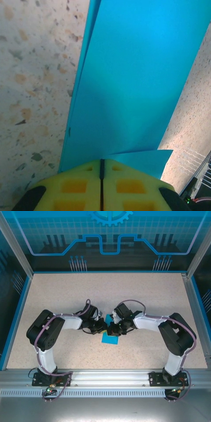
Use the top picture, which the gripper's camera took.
Input: Tell me if the blue paper seen at (134, 79) is nearer to the camera than 0.047 m.
Output: Nope.
Input: How far off is the speckled table seen at (11, 87) from whoever took this picture, in m? No need to be exact. Just the number.
Output: 0.05
Input: camera to the surface at (115, 112) distance pls
In m, please. No need to be exact. Just the number.
Output: 0.09
Input: How far away from the viewer does the surface at (107, 36) sit, in m? No need to be exact. Just the number.
Output: 0.07
